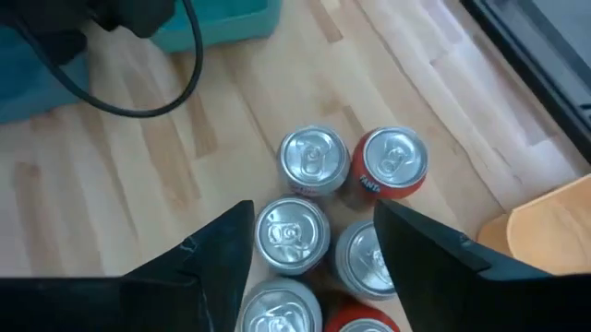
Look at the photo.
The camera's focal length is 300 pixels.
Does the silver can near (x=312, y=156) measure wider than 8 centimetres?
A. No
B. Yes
A.
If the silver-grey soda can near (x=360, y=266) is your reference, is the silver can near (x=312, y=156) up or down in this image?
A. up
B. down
A.
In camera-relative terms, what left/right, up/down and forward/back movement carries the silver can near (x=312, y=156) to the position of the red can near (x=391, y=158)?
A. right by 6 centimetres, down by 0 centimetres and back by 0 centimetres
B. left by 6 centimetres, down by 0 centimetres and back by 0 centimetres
A.
